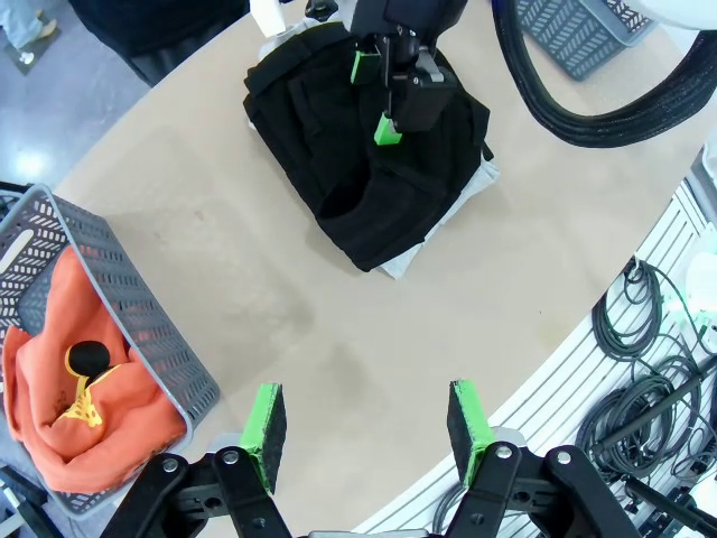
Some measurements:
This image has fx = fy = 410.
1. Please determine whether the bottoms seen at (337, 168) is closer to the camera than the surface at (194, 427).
no
